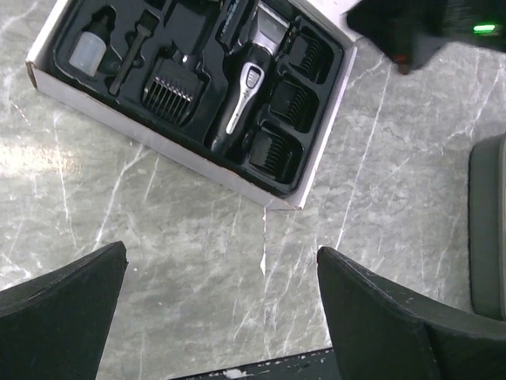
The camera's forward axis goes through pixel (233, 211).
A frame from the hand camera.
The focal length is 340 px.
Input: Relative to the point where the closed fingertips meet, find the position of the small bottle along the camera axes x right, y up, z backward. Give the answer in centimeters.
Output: (-11.0, 15.5, -12.7)
